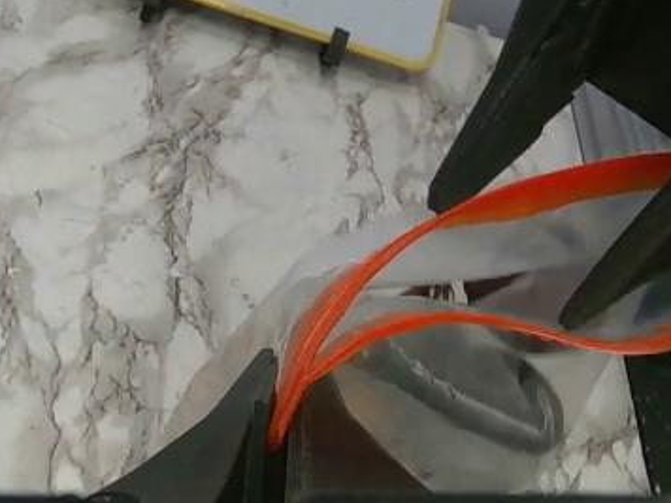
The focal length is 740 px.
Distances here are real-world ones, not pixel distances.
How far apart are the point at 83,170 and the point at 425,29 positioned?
303mm

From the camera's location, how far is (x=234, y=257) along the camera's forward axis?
1.525ft

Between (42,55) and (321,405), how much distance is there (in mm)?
493

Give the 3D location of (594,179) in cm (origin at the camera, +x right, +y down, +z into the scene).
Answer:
(7.0, -1.9, 20.1)

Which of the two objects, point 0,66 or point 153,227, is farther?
point 0,66

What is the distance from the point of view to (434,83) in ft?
2.141

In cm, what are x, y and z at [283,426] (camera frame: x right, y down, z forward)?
(-0.7, 2.4, 10.1)

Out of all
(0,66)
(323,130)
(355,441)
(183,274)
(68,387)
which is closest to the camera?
(355,441)

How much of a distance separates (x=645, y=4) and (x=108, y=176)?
34.9cm

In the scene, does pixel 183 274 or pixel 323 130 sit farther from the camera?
pixel 323 130

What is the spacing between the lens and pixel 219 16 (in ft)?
2.028

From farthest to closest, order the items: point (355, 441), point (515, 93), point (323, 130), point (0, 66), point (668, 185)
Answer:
point (323, 130) → point (0, 66) → point (515, 93) → point (668, 185) → point (355, 441)

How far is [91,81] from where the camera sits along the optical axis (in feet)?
1.720

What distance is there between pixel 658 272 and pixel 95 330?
0.302m

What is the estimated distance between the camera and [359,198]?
53.2cm

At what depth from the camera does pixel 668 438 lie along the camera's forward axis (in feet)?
1.571

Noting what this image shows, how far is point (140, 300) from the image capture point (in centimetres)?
42.4

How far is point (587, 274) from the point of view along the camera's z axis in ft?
0.685

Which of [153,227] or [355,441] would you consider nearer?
[355,441]

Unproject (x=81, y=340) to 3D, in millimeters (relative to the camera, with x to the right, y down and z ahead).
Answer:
(-138, 48, 397)

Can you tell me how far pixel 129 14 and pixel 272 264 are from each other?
0.846 ft

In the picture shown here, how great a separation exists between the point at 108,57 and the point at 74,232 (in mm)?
169

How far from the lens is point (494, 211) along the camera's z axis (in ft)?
0.652
